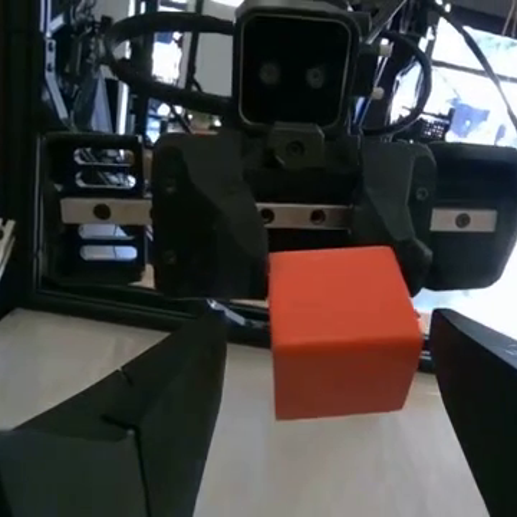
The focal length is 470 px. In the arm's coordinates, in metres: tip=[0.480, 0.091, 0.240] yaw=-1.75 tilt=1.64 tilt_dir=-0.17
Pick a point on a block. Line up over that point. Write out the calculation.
Block: at (342, 332)
Spot straight below the gripper: (341, 333)
Error right in the image: about -0.002 m
Error up in the image: about -0.016 m
Image right, in the arm's axes = (cos(yaw), sin(yaw)) = (cos(-1.75), sin(-1.75)) = (-0.178, -0.984)
Image up, in the arm's axes = (-sin(yaw), cos(yaw)) = (0.984, -0.178)
Move = error right * image right + error up * image up = -0.002 * (-0.178, -0.984) + (-0.016) * (0.984, -0.178) = (-0.015, 0.005) m
New position = tip + move = (0.480, 0.091) + (-0.015, 0.005) = (0.465, 0.096) m
Distance to move = sqrt((-0.015)^2 + 0.005^2) = 0.016 m
Lined up before the move (within 0.02 m)? 0.016 < 0.02, so yes
